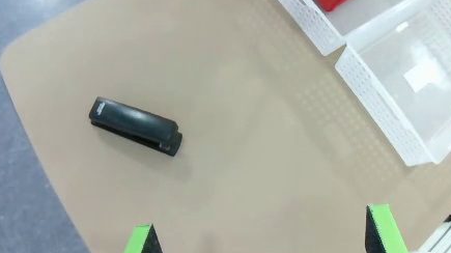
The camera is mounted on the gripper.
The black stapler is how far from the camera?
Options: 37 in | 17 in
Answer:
17 in
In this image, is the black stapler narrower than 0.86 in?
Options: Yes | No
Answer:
No
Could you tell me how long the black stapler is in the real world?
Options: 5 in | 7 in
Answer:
5 in
